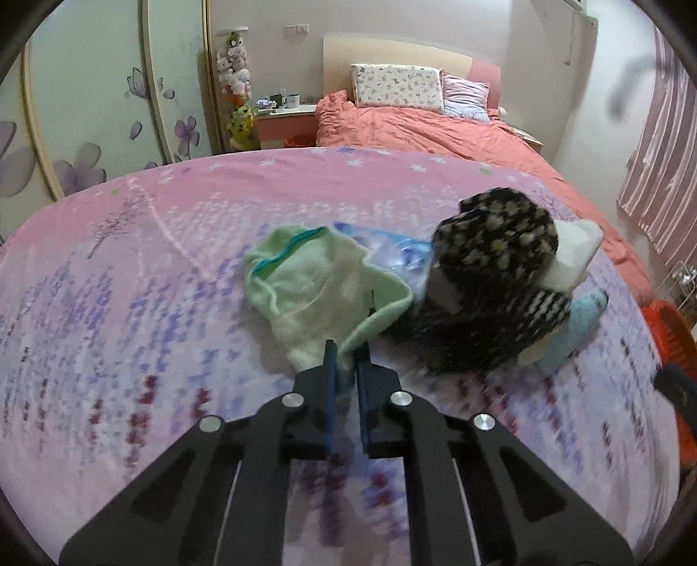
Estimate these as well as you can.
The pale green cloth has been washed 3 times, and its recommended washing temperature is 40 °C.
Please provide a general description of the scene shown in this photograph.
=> The photograph shows a bedroom in which several crumpled cloths lie on a surface with a pink and purple pattern, and a dark two-fingered gripper is in the foreground. A bed with coral-coloured bedding and pillows stands in the background. Panels decorated with flowers and butterflies are on the left, and a striped curtain hangs on the right.
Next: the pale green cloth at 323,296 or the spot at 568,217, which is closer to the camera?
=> pale green cloth at 323,296
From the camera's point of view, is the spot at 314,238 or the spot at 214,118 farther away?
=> spot at 214,118
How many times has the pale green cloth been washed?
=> 3 times
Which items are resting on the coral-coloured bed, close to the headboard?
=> Pillows
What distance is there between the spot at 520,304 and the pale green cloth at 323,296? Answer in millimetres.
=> 104
